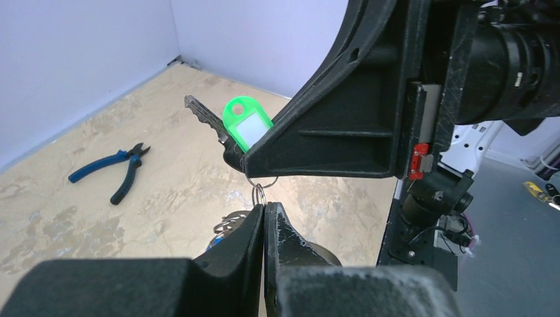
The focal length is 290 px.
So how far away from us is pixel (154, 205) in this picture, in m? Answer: around 0.521 metres
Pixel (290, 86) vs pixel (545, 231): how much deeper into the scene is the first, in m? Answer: around 0.288 metres
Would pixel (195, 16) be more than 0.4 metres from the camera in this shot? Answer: yes
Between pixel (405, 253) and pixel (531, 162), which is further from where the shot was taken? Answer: pixel (531, 162)
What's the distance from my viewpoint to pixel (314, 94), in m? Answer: around 0.148 metres
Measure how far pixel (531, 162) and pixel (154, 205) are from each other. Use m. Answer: around 0.826 metres
